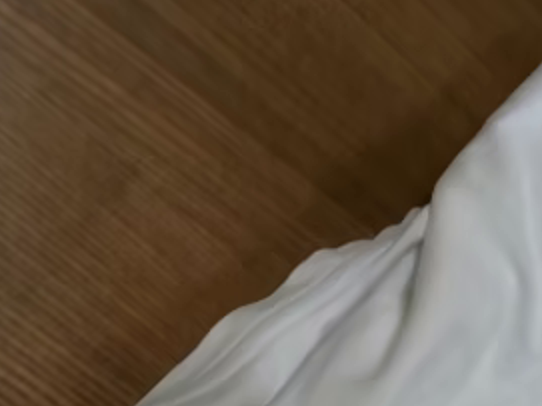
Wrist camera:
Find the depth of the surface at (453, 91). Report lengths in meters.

0.261 m.

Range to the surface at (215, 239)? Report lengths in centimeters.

I'd say 19.8 cm.

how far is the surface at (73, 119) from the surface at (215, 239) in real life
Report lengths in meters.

My estimate is 0.054 m.

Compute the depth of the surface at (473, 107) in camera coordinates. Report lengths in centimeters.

Maybe 26.5 cm.

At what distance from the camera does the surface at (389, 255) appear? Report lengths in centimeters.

I'd say 20.9 cm.

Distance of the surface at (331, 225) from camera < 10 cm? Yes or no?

No.

